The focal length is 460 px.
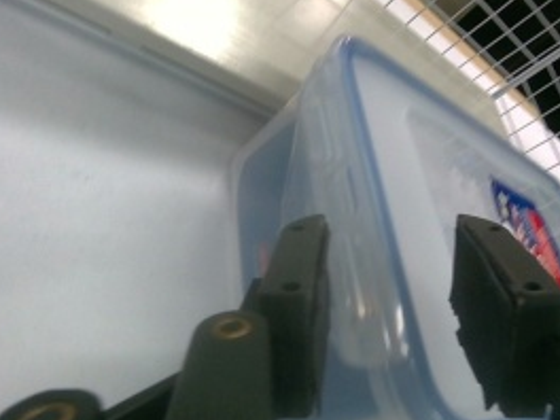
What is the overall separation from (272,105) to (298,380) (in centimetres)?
15.0

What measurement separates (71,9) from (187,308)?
10.4cm

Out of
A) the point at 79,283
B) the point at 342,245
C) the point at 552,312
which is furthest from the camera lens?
the point at 79,283

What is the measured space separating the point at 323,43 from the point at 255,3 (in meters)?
0.044

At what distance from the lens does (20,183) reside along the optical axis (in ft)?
0.426

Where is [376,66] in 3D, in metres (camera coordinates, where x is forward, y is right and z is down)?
(0.160, 0.034, -0.050)

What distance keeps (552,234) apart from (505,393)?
15.1 centimetres

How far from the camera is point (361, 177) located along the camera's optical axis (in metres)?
0.106

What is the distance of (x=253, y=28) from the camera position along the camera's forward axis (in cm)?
21.6

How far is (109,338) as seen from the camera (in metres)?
0.125

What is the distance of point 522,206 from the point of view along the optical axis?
0.194m

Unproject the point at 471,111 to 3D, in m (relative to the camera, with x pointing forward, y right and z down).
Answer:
(0.365, 0.159, -0.082)

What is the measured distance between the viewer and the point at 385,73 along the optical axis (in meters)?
0.163

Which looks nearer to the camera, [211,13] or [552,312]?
[552,312]

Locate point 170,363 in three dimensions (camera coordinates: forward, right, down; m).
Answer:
(0.132, -0.030, 0.043)

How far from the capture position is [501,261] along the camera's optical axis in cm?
7.9

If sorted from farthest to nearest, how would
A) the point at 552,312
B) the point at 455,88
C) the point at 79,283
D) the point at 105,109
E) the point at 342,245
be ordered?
1. the point at 455,88
2. the point at 105,109
3. the point at 79,283
4. the point at 342,245
5. the point at 552,312

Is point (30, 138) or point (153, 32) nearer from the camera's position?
point (30, 138)

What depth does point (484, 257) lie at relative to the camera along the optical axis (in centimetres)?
8.3

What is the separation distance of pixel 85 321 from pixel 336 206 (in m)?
0.070

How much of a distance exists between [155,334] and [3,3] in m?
0.109

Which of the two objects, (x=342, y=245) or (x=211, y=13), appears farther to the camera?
(x=211, y=13)

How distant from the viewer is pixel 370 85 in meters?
0.150
